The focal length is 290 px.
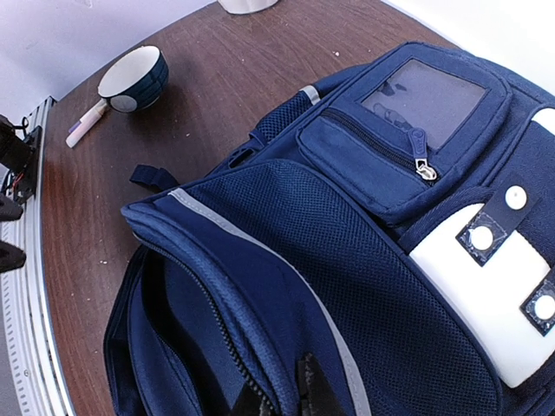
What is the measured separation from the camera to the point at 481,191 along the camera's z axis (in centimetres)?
14.7

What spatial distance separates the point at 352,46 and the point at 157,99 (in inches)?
11.98

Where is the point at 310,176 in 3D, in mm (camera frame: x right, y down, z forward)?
(18, -19, 191)

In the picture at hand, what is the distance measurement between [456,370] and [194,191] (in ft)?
0.62

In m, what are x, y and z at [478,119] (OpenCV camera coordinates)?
(0.140, -0.062, 0.172)

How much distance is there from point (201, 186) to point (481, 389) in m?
0.20

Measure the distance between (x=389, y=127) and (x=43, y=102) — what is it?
78.2 cm

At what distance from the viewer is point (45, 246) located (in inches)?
13.42

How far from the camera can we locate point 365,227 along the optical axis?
164 millimetres

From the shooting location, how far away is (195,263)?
0.09m

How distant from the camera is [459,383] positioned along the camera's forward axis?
0.10 m

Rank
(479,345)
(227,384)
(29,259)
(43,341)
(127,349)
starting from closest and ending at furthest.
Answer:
(479,345), (227,384), (127,349), (43,341), (29,259)

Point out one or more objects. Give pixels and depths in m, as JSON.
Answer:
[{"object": "smooth white patches", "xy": [473, 303], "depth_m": 0.125}]

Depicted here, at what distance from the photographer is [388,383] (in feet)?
0.40

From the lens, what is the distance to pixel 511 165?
0.14 metres

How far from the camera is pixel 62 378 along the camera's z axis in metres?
0.25

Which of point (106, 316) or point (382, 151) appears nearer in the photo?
point (382, 151)

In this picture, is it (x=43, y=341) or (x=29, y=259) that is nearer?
(x=43, y=341)
